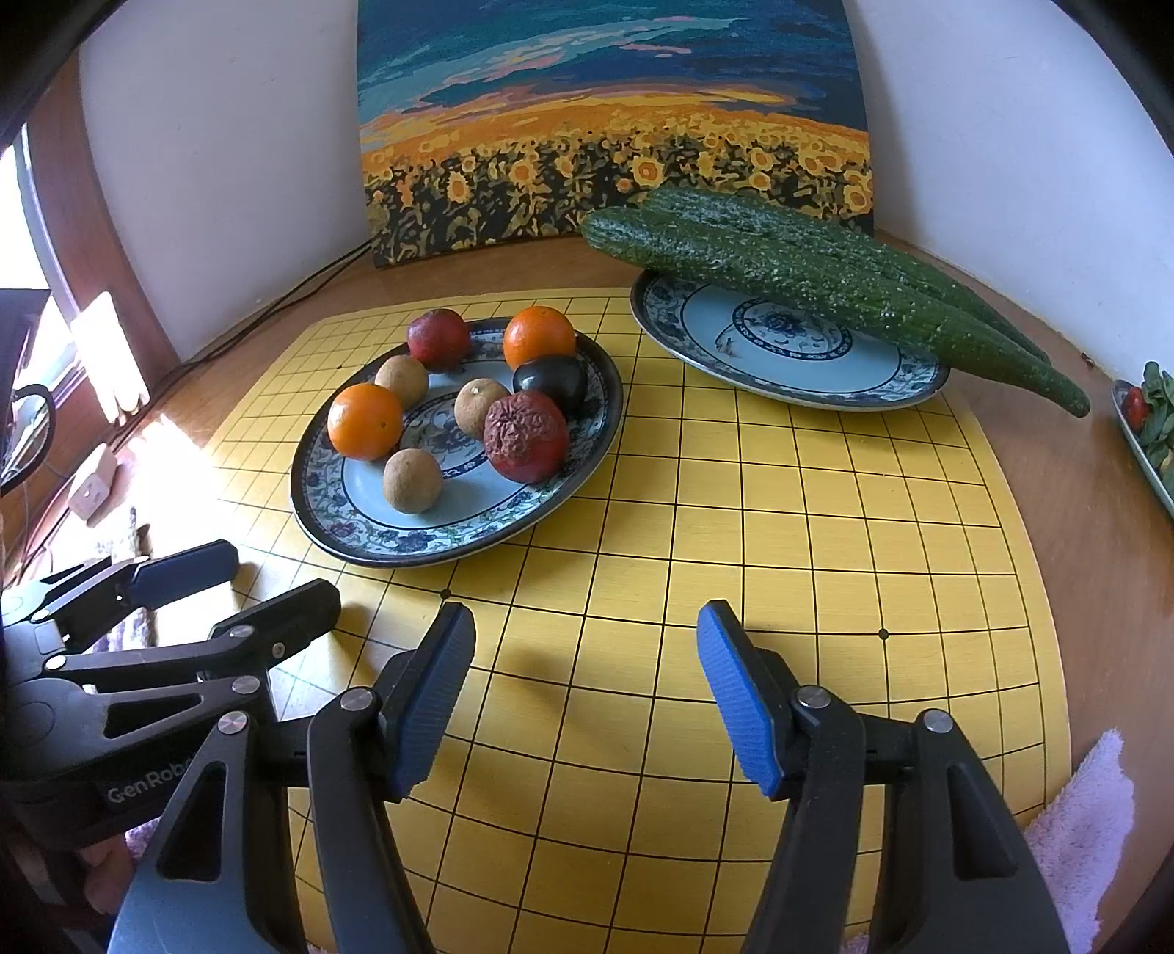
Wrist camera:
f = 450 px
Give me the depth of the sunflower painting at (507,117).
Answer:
296 millimetres
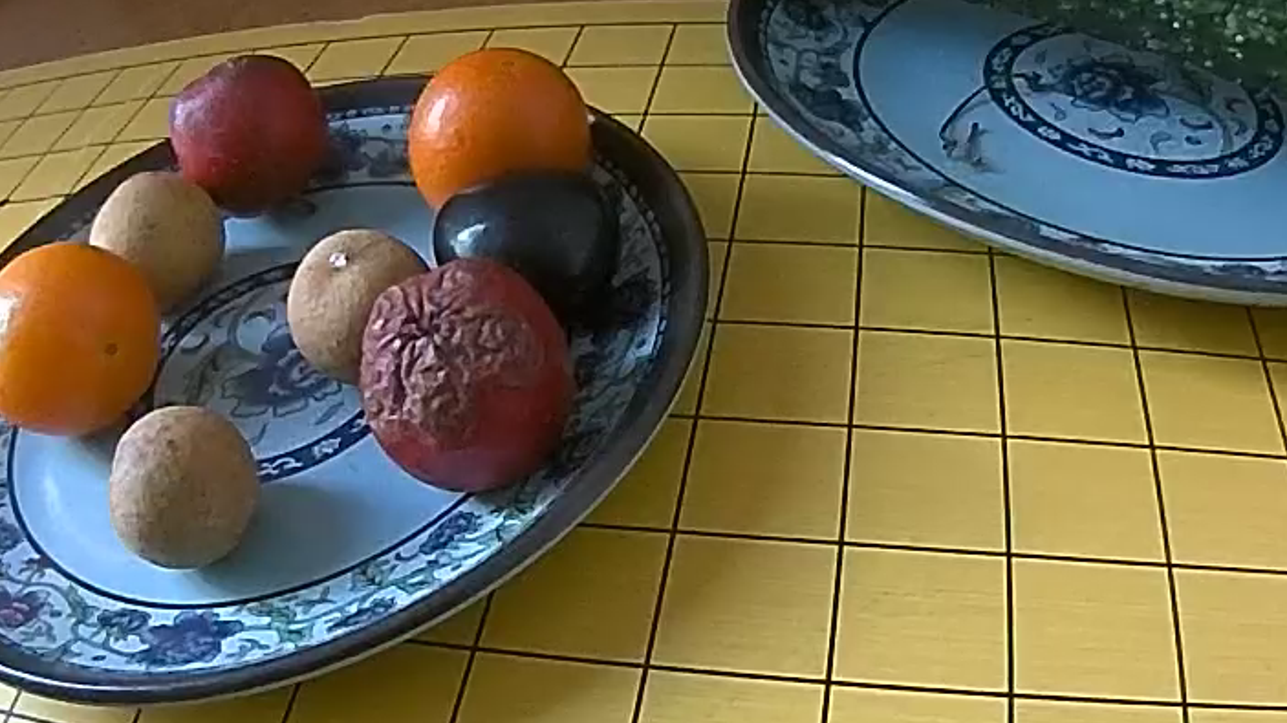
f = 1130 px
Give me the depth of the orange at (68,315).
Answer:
163 millimetres
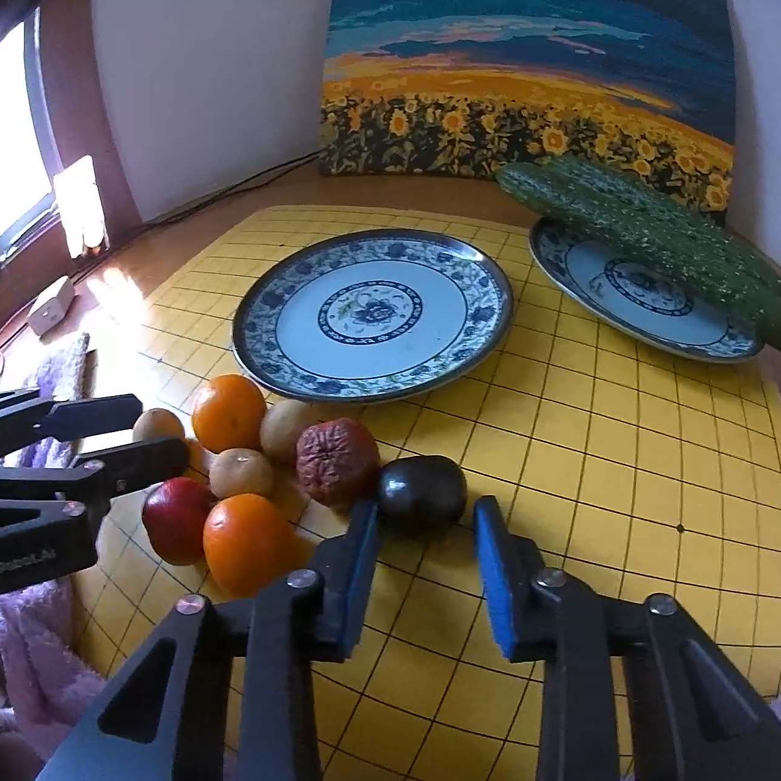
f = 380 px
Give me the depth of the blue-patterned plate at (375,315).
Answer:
193 millimetres
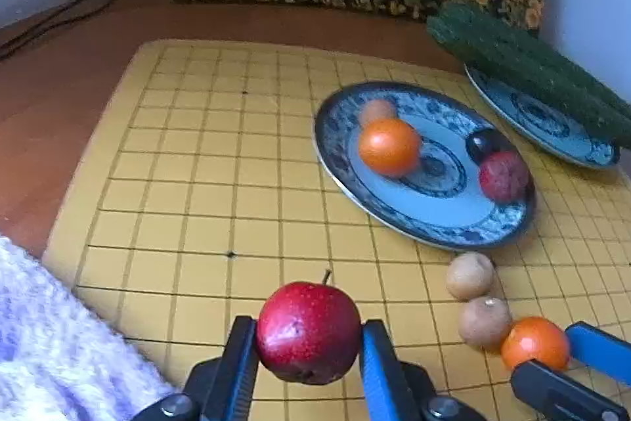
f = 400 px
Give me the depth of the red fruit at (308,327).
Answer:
105 millimetres
